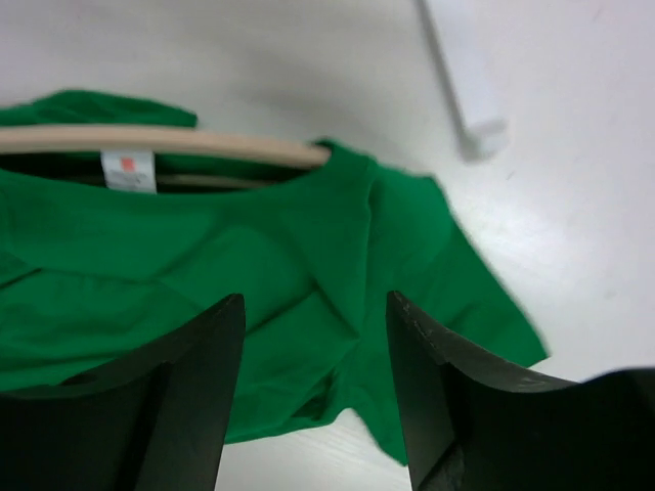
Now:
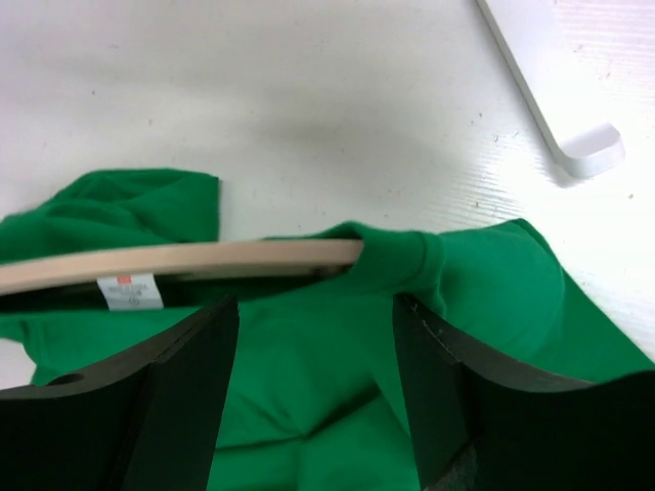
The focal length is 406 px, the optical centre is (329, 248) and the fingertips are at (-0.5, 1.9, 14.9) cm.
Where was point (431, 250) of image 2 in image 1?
[369, 167]
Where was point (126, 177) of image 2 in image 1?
[112, 99]
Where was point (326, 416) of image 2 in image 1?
[269, 314]
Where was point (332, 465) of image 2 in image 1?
[268, 355]
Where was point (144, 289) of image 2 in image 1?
[143, 178]
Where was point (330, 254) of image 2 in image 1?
[305, 153]
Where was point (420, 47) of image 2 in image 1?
[378, 43]
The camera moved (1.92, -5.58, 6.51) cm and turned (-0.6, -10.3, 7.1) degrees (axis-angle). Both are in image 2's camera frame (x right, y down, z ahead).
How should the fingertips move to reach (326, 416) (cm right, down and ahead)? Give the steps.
Match in image 1: (269, 314)
Lens distortion: small
Corrected for the turn = (269, 314) rotated by (0.6, 10.3, -7.1) degrees = (351, 311)
Disparity in y = 311 - 416 = -105 px
Pixels from centre = 311 - 248 = 63 px
Depth = (focal length · move down - pixels from centre · move ahead) / disparity = (406 · (-5.58) - 63 · 6.51) / (-105) = (-2265.48 - 410.13) / (-105) = -2675.61 / (-105) = 25.5 cm
Right of the camera = (x - centre x) · depth / focal length = (326 - 329) · 25.5 / 406 = -0.2 cm
Down from the camera = (y - centre y) · depth / focal length = (416 - 248) · 25.5 / 406 = 10.6 cm
From the fingertips = (right, down, depth) - fingertips = (-0.2, 10.6, 25.5) - (-0.5, 1.9, 14.9) = (0.3, 8.7, 10.6) cm
Is that point where the fingertips would close? no
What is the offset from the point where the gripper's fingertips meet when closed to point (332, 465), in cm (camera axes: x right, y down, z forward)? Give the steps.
Match in image 1: (268, 355)
Lens distortion: small
Corrected for the turn = (268, 355) rotated by (0.6, 10.3, -7.1) degrees = (355, 352)
Disparity in y = 352 - 465 = -113 px
Pixels from centre = 352 - 248 = 104 px
Depth = (focal length · move down - pixels from centre · move ahead) / disparity = (406 · (-5.58) - 104 · 6.51) / (-113) = (-2265.48 - 677.04) / (-113) = -2942.52 / (-113) = 26.0 cm
Right of the camera = (x - centre x) · depth / focal length = (332 - 329) · 26.0 / 406 = 0.2 cm
Down from the camera = (y - centre y) · depth / focal length = (465 - 248) · 26.0 / 406 = 13.9 cm
From the fingertips = (right, down, depth) - fingertips = (0.2, 13.9, 26.0) - (-0.5, 1.9, 14.9) = (0.7, 12.0, 11.1) cm
Is that point where the fingertips would close? no
